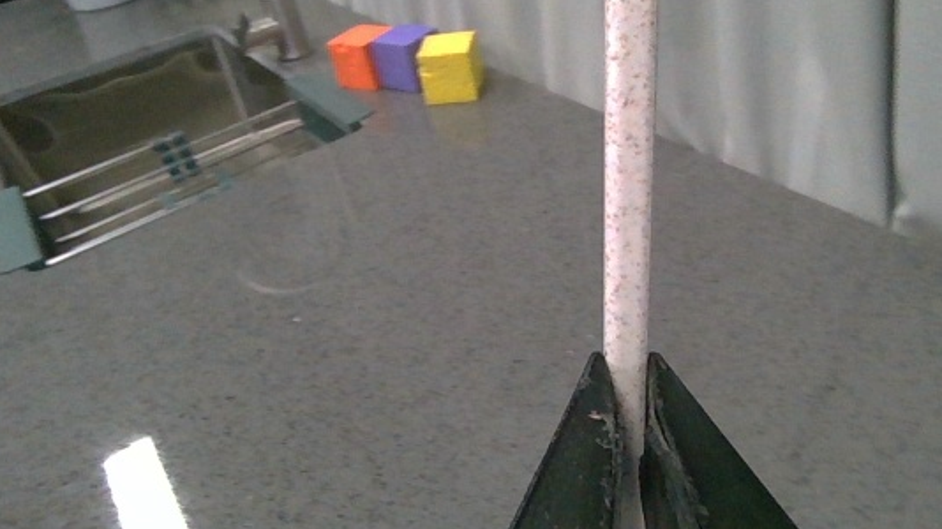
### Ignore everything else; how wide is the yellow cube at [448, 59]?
7.4 centimeters

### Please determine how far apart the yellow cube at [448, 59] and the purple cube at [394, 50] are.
9.1 centimeters

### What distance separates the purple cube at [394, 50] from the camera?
85.3 centimeters

